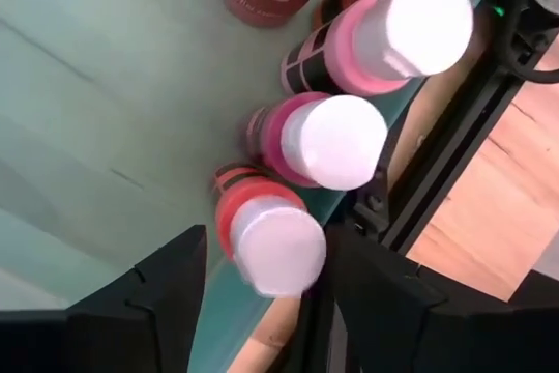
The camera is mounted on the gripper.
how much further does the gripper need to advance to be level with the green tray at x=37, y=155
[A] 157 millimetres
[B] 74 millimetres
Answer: B
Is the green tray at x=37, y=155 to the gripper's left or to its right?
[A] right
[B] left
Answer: B
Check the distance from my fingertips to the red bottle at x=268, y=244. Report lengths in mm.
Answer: 17 millimetres
